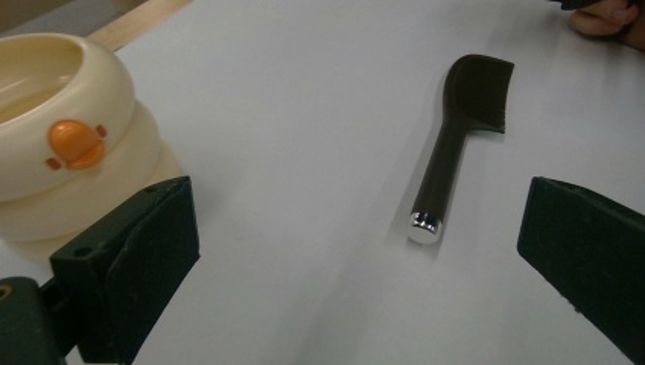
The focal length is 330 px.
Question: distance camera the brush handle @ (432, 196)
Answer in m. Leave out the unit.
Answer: 0.199

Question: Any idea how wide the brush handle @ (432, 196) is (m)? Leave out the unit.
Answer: 0.018

